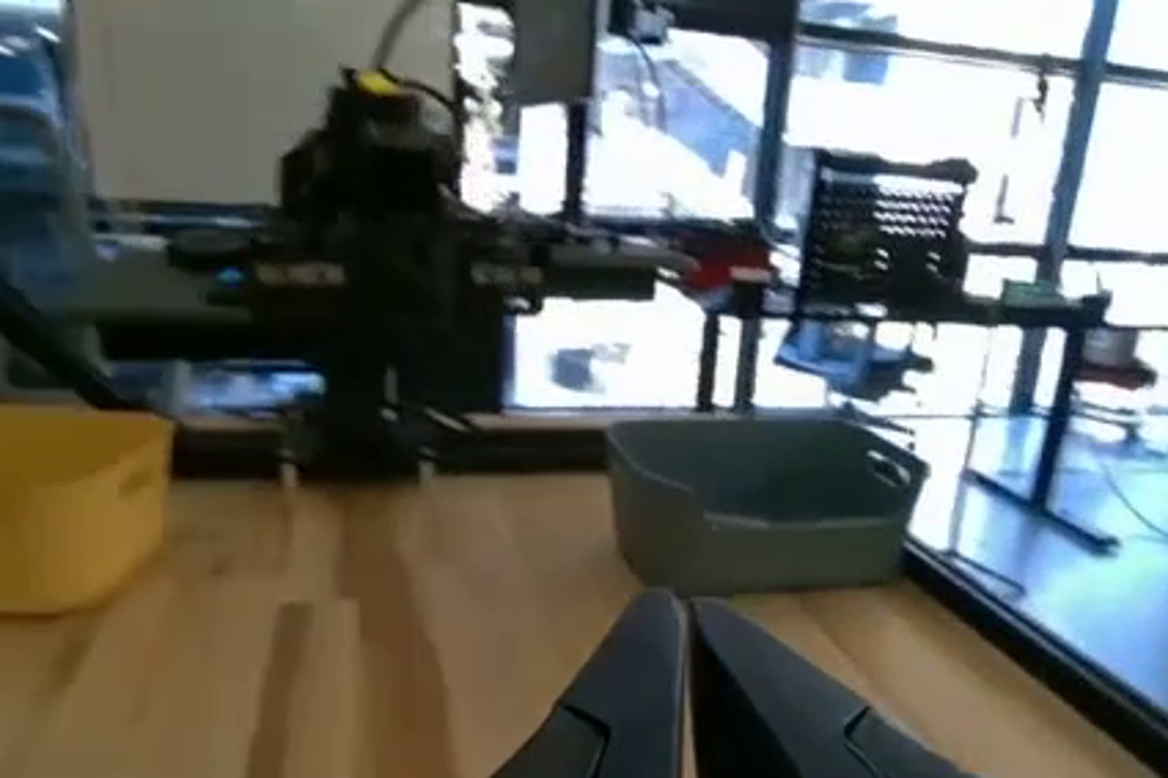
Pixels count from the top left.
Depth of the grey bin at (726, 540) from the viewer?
542 millimeters
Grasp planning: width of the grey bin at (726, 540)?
204 millimeters
